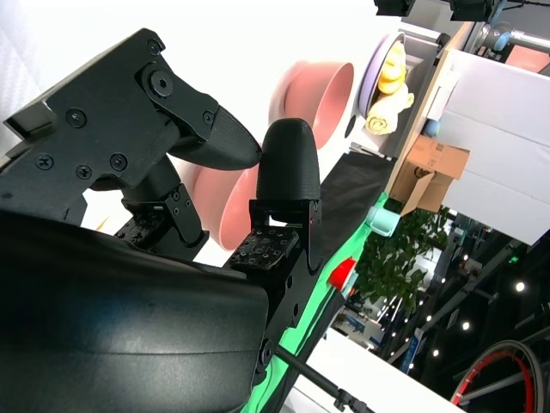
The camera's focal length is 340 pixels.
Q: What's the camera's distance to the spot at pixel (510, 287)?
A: Looks like 4.38 metres.
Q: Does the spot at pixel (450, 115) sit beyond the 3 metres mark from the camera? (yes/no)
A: No
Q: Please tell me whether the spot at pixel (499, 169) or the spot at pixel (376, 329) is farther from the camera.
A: The spot at pixel (376, 329) is further away.
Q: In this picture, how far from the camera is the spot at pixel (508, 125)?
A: Its depth is about 1.90 metres.
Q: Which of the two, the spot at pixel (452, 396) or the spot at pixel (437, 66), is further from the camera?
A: I'd go with the spot at pixel (452, 396).
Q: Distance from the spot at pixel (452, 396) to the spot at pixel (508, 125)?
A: Close to 4.33 metres.
